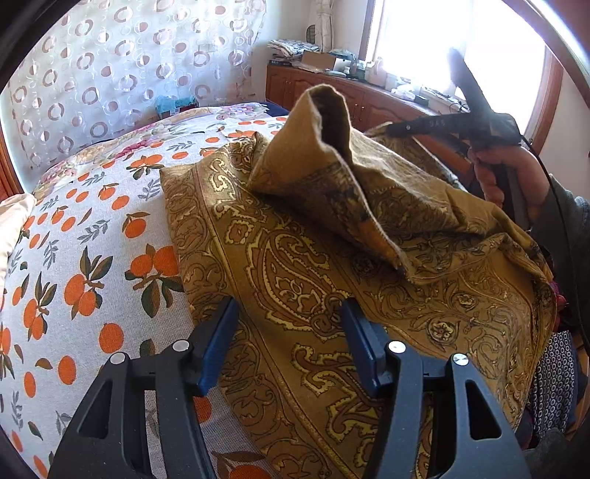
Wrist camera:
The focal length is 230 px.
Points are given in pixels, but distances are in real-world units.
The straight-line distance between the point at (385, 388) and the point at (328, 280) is 67 mm.
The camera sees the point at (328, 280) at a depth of 120 mm.
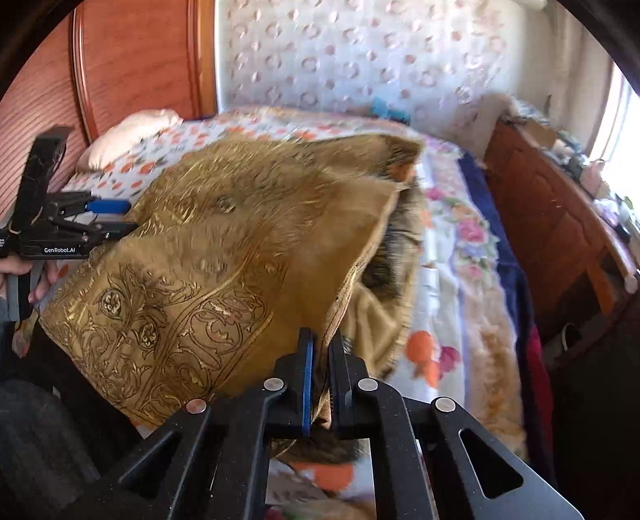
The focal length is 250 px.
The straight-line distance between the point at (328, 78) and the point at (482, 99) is 1255 mm.
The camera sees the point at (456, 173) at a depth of 978 mm.
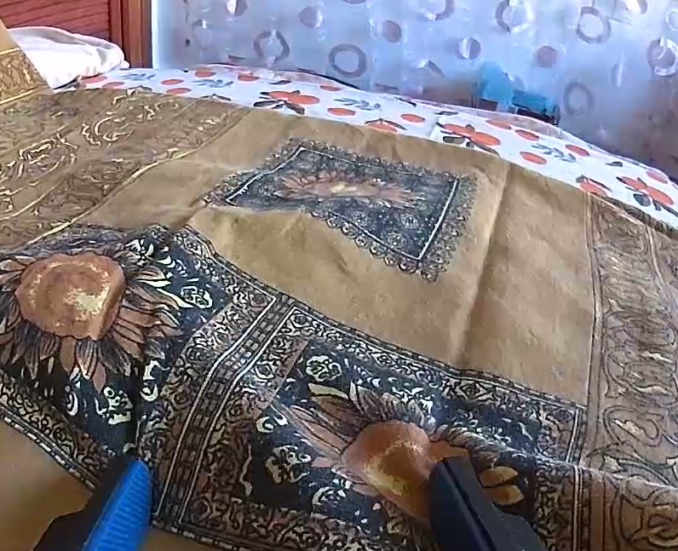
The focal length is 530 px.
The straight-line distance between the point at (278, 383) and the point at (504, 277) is 105 mm.
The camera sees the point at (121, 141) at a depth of 267 mm.
